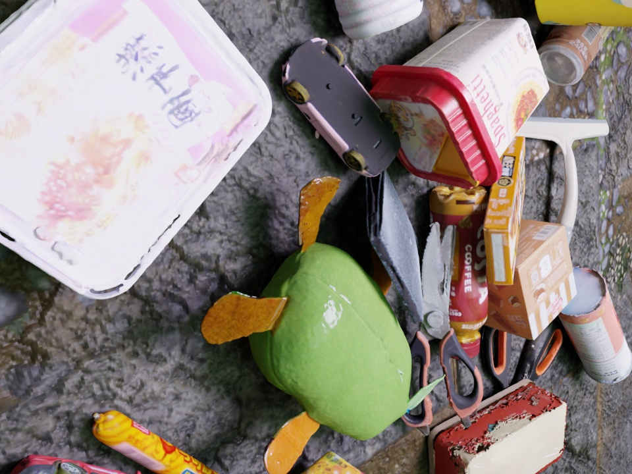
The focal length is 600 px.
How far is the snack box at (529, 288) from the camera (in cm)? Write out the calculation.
Edges: (564, 226), (508, 332)
Actual size ≈ 13.4 cm
Size in the image = √((564 − 508)² + (332 − 226)²) = 120 px
Depth = focal length × actual size ÷ size in the image = 600 × 13.4 ÷ 120 = 67.0 cm
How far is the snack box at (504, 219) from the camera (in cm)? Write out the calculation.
Edges: (512, 141), (494, 284)
Actual size ≈ 14.7 cm
Size in the image = √((512 − 494)² + (284 − 141)²) = 144 px
Depth = focal length × actual size ÷ size in the image = 600 × 14.7 ÷ 144 = 61.2 cm
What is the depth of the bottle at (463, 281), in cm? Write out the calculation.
Edges: (473, 188), (471, 357)
Actual size ≈ 17.2 cm
Size in the image = √((473 − 471)² + (357 − 188)²) = 169 px
Depth = focal length × actual size ÷ size in the image = 600 × 17.2 ÷ 169 = 61.1 cm
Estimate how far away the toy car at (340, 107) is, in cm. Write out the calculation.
Edges: (296, 47), (382, 172)
Actual size ≈ 12.4 cm
Size in the image = √((382 − 296)² + (172 − 47)²) = 152 px
Depth = focal length × actual size ÷ size in the image = 600 × 12.4 ÷ 152 = 48.9 cm
